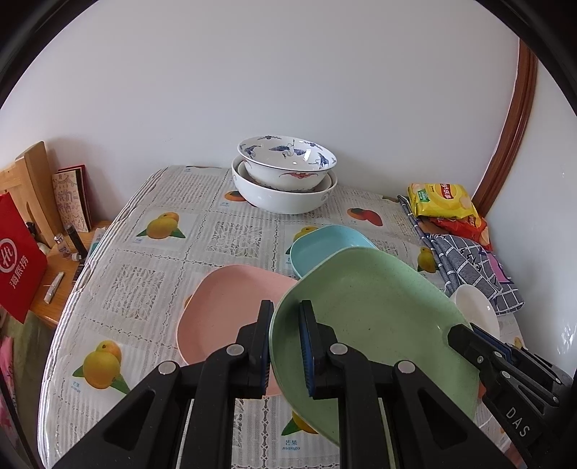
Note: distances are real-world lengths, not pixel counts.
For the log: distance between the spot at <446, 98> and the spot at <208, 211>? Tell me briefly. My estimate is 63.9 cm.
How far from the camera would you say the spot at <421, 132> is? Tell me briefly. 43.1 cm, roughly.
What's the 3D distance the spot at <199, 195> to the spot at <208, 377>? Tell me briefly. Around 39.6 cm, point to point.
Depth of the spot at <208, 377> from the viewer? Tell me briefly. Maybe 6.1 cm.
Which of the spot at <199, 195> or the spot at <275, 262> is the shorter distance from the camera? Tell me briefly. It looks like the spot at <275, 262> is nearer.
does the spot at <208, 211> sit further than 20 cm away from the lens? yes
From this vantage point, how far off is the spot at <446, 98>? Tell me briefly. That's 35.1 cm.
